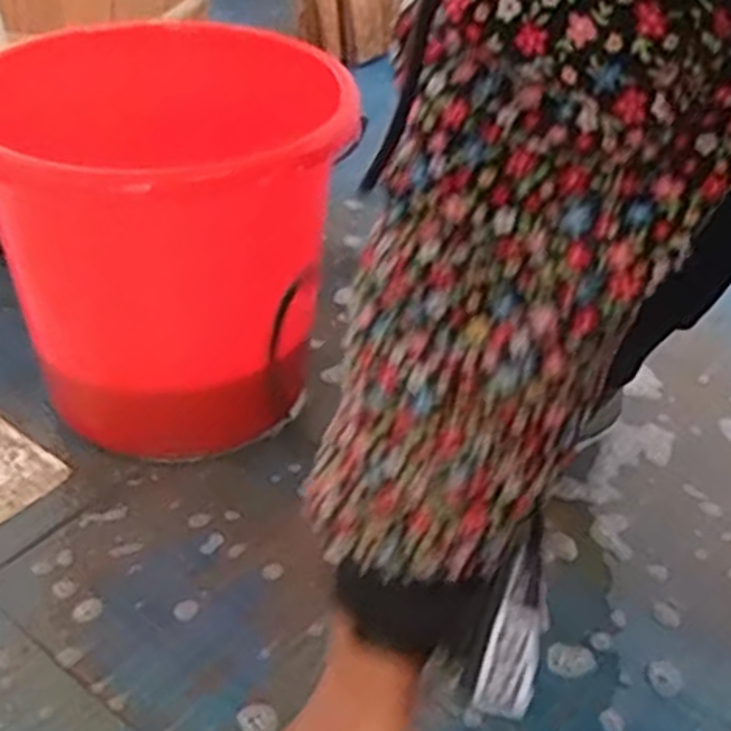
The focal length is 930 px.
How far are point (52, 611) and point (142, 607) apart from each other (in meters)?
0.06

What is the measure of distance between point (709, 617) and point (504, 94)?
1.653 feet

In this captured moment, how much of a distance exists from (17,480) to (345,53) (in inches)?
34.99

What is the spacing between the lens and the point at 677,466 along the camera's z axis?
30.43 inches

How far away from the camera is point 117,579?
2.162 feet

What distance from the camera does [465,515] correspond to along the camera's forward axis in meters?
0.34

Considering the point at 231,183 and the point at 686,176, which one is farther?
the point at 231,183

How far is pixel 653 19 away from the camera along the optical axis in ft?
0.79

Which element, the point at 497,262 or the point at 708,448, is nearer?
the point at 497,262

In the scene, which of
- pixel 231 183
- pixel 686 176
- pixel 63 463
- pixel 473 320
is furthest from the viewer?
pixel 63 463

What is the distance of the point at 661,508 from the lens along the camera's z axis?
74.0cm

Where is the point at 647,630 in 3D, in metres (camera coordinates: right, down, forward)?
(0.197, 0.185, 0.653)

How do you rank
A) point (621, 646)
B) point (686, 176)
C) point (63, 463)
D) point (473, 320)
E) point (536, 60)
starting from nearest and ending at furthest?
point (536, 60), point (686, 176), point (473, 320), point (621, 646), point (63, 463)

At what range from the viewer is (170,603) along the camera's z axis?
646mm

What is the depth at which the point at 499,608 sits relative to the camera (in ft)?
1.25

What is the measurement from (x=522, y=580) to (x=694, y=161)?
7.21 inches

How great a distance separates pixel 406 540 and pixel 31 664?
1.205 ft

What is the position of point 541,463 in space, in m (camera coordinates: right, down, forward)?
(0.064, 0.036, 0.341)

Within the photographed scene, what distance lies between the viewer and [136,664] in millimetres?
606

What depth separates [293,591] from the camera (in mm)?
660

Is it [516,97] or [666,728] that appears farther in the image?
[666,728]

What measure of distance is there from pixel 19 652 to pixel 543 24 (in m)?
0.53

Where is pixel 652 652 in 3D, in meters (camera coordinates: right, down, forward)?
(0.196, 0.196, 0.638)
